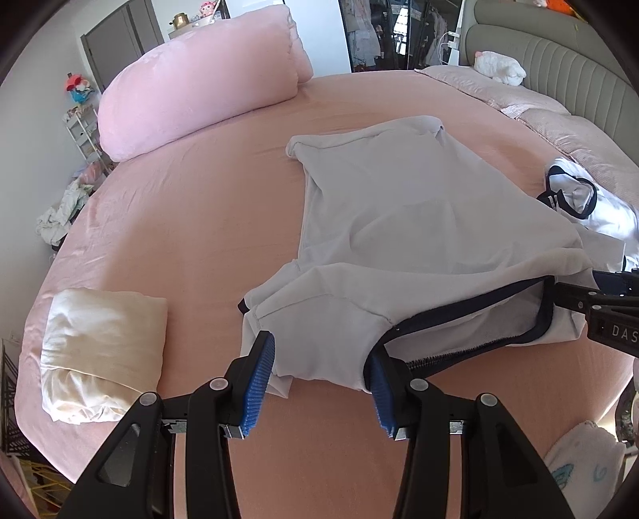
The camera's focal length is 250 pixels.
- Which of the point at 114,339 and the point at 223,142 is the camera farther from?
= point at 223,142
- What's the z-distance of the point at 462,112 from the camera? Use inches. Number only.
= 18.5
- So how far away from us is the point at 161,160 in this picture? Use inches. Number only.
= 22.8
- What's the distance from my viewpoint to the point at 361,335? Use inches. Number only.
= 4.3
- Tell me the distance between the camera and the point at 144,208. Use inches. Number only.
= 16.3
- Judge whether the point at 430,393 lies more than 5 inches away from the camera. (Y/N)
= N
